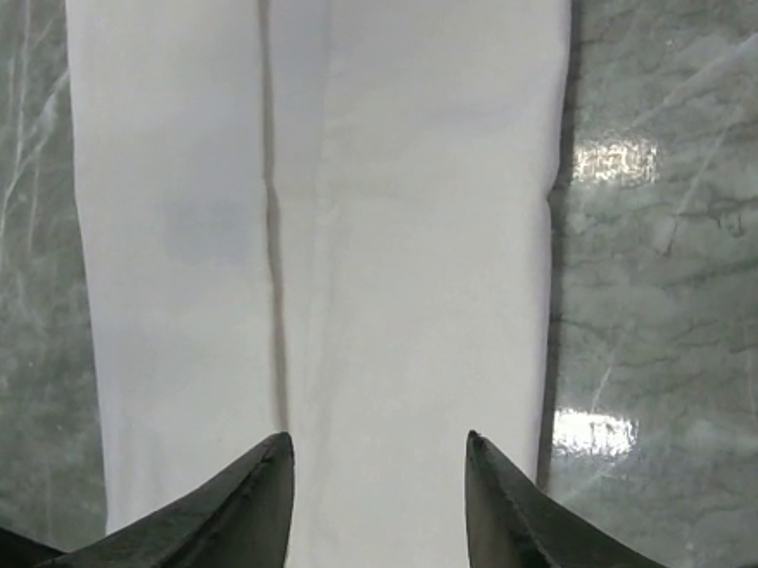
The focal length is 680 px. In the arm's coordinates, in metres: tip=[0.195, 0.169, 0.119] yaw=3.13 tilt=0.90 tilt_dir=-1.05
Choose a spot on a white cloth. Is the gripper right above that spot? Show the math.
White cloth: pixel (396, 100)
Spot straight below the gripper: (556, 386)
Offset right in the image ≈ -0.064 m
Offset up in the image ≈ 0.104 m
Image right, in the arm's axes = (cos(yaw), sin(yaw)) = (cos(3.13), sin(3.13)) = (-1.000, 0.012)
Image up, in the arm's axes = (-sin(yaw), cos(yaw)) = (-0.012, -1.000)
Move = offset right × image right + offset up × image up = -0.064 × (-1.000, 0.012) + 0.104 × (-0.012, -1.000) = (0.063, -0.105) m
Target = tip + move = (0.195, 0.169) + (0.063, -0.105) = (0.258, 0.064) m
Length of the move = √(0.063² + (-0.105)²) = 0.122 m
Lined up (within 0.02 m)? 0.122 ≥ 0.02, so no
